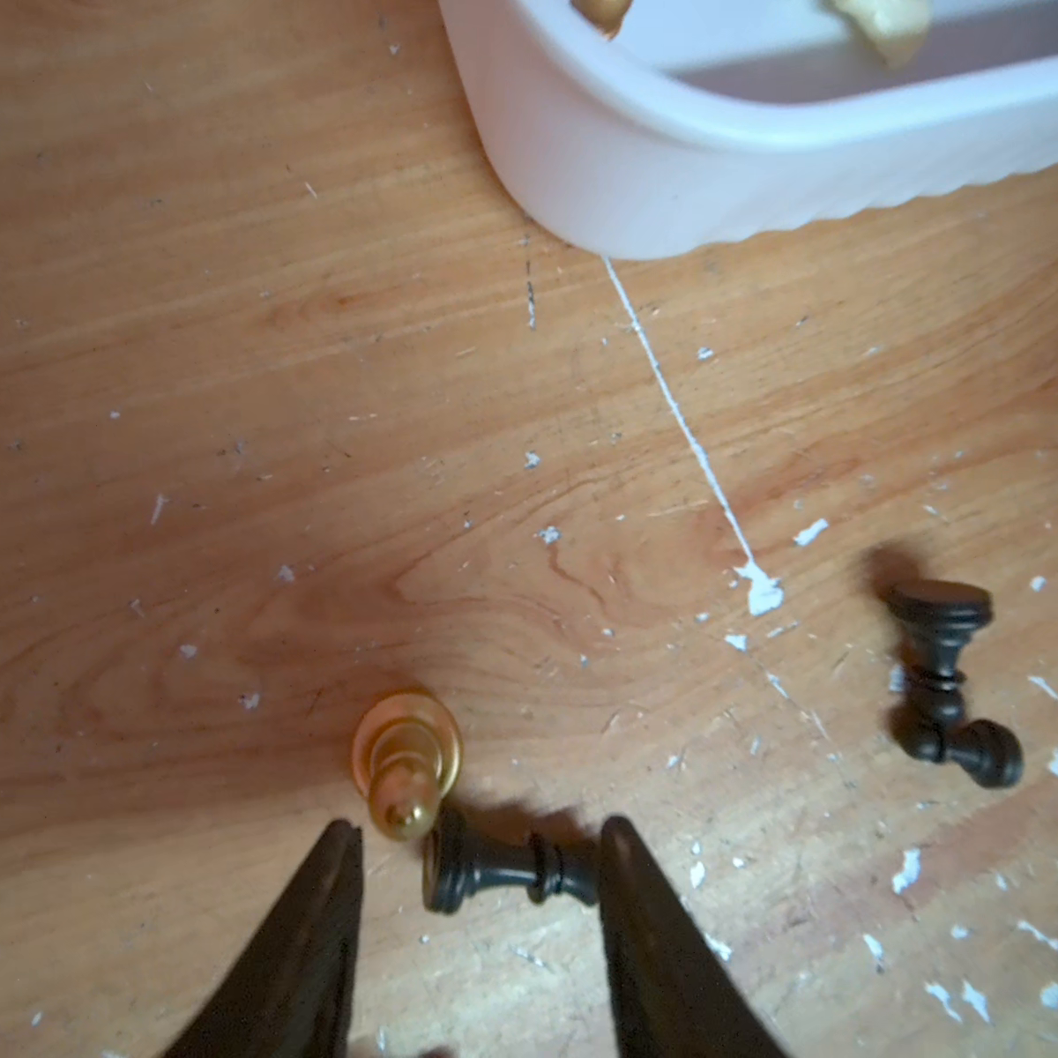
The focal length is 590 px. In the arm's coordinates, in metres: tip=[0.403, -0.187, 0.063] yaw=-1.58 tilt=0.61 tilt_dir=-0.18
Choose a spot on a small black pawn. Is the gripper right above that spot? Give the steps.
Small black pawn: at (469, 861)
Going straight down, the gripper lands at: (455, 775)
Gap right in the image: about 0.003 m
Gap up in the image: about -0.016 m
Image right, in the arm's axes = (cos(yaw), sin(yaw)) = (cos(-1.58), sin(-1.58)) = (-0.009, -1.000)
Image up, in the arm's axes = (-sin(yaw), cos(yaw)) = (1.000, -0.009)
Move = gap right * image right + gap up * image up = 0.003 * (-0.009, -1.000) + (-0.016) * (1.000, -0.009) = (-0.016, -0.003) m
New position = tip + move = (0.403, -0.187) + (-0.016, -0.003) = (0.387, -0.190) m
Distance to move = sqrt((-0.016)^2 + (-0.003)^2) = 0.016 m
Lined up (within 0.02 m)? 0.016 < 0.02, so yes
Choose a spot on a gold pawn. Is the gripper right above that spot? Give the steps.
Gold pawn: at (405, 758)
Going straight down, the gripper lands at: (455, 775)
Gap right in the image: about -0.011 m
Gap up in the image: about 0.007 m
Image right, in the arm's axes = (cos(yaw), sin(yaw)) = (cos(-1.58), sin(-1.58)) = (-0.009, -1.000)
Image up, in the arm's axes = (-sin(yaw), cos(yaw)) = (1.000, -0.009)
Move = gap right * image right + gap up * image up = -0.011 * (-0.009, -1.000) + 0.007 * (1.000, -0.009) = (0.007, 0.011) m
New position = tip + move = (0.403, -0.187) + (0.007, 0.011) = (0.410, -0.176) m
Distance to move = sqrt(0.007^2 + 0.011^2) = 0.013 m
Lined up (within 0.02 m)? 0.013 < 0.02, so yes
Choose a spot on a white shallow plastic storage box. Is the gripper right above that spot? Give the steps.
White shallow plastic storage box: at (716, 126)
Going straight down, the gripper lands at: (455, 775)
Gap right in the image: about 0.035 m
Gap up in the image: about 0.104 m
Image right, in the arm's axes = (cos(yaw), sin(yaw)) = (cos(-1.58), sin(-1.58)) = (-0.009, -1.000)
Image up, in the arm's axes = (-sin(yaw), cos(yaw)) = (1.000, -0.009)
Move = gap right * image right + gap up * image up = 0.035 * (-0.009, -1.000) + 0.104 * (1.000, -0.009) = (0.104, -0.036) m
New position = tip + move = (0.403, -0.187) + (0.104, -0.036) = (0.507, -0.223) m
Distance to move = sqrt(0.104^2 + (-0.036)^2) = 0.110 m
Lined up (within 0.02 m)? 0.110 >= 0.02, so no
